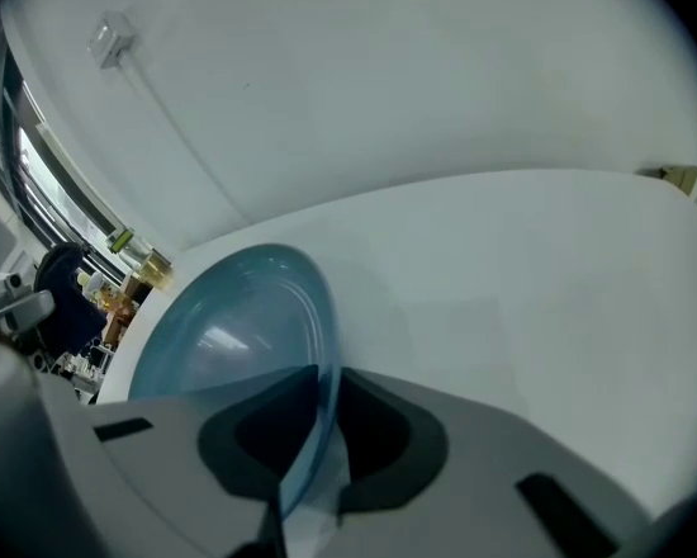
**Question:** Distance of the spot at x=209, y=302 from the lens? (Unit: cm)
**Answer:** Maybe 18.1 centimetres.

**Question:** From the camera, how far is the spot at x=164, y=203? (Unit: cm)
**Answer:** Depth: 33.9 centimetres.

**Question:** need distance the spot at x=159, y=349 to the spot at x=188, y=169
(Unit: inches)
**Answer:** roughly 14.0 inches

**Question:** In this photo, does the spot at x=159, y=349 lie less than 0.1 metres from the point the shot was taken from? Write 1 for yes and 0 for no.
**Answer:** 0

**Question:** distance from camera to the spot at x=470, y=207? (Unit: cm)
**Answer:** It's 18.4 centimetres away.

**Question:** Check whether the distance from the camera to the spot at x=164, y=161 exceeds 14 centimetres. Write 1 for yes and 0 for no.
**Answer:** 1

